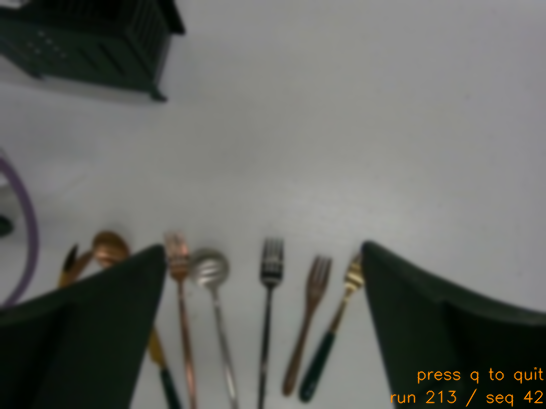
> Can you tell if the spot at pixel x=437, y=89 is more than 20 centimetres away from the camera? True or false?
True
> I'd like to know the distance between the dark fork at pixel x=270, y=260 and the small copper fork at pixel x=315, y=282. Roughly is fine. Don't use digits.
Six centimetres
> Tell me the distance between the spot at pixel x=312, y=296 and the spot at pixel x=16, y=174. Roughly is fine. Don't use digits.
Forty centimetres
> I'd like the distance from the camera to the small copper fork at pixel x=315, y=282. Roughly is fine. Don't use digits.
Forty centimetres
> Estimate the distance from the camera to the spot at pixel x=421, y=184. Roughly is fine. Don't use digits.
Forty-two centimetres
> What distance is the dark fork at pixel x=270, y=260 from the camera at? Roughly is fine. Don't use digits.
Forty centimetres
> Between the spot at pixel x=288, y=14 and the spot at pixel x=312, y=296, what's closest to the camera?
The spot at pixel x=312, y=296
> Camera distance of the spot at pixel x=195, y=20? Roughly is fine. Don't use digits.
Forty-six centimetres
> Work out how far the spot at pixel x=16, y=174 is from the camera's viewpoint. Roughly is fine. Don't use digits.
Forty-three centimetres
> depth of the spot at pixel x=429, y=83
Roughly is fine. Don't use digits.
Forty-four centimetres
